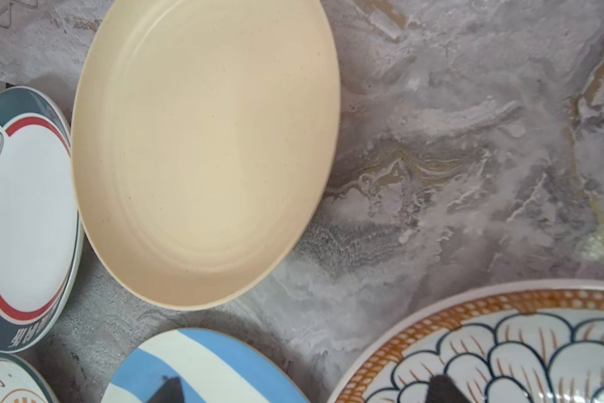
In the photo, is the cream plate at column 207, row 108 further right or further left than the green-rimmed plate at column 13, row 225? right
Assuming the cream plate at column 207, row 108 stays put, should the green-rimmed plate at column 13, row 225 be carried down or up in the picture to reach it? up
